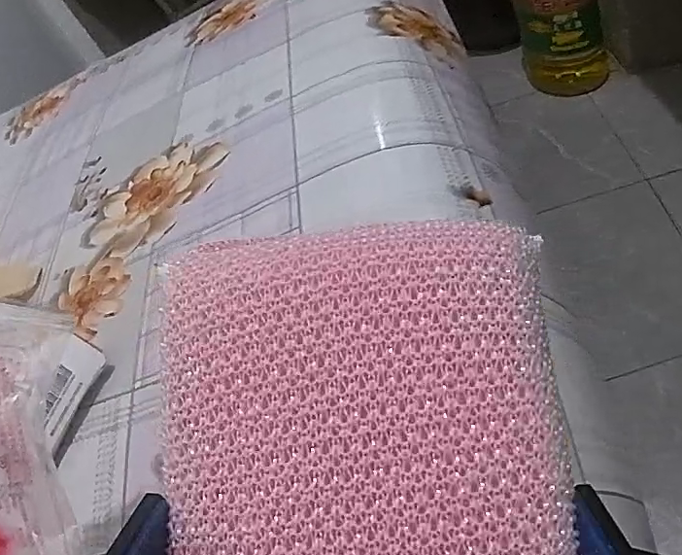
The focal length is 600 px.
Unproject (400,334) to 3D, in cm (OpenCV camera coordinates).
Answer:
(1.1, 1.0, 10.9)

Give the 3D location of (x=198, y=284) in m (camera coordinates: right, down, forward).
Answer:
(-0.030, 0.001, 0.125)

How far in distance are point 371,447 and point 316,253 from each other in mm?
42

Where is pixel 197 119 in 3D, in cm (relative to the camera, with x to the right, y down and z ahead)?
(-10.8, -12.1, 43.4)

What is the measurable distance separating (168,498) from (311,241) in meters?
0.059

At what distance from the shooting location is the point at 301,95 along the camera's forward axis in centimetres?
38.9

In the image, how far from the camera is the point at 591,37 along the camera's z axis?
2.990 ft

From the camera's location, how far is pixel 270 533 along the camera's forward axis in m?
0.097

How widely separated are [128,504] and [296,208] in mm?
170

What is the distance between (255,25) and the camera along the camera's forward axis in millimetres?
514

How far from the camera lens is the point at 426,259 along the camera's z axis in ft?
0.379

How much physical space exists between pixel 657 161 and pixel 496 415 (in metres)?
0.894

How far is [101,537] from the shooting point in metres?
0.235

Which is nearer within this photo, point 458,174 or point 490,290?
point 490,290

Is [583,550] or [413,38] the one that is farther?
[413,38]

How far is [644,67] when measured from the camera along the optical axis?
3.120 feet

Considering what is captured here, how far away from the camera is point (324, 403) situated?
0.106 metres

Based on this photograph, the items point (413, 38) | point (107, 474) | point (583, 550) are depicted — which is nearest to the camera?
point (583, 550)

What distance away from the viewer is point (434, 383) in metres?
0.103

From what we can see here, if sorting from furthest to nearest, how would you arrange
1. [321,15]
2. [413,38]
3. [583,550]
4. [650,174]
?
[650,174] → [321,15] → [413,38] → [583,550]

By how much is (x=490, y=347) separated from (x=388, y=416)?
2.2cm

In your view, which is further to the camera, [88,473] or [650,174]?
[650,174]

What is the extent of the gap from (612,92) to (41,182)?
3.020 ft
